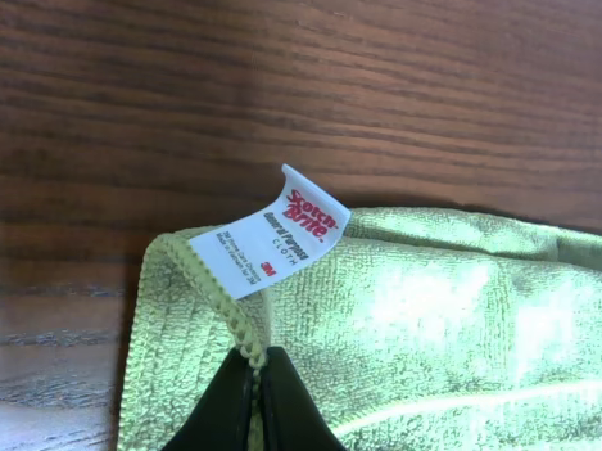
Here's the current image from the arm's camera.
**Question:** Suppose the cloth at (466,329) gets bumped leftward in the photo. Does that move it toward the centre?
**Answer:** yes

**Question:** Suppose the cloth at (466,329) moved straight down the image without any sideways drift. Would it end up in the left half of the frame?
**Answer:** no

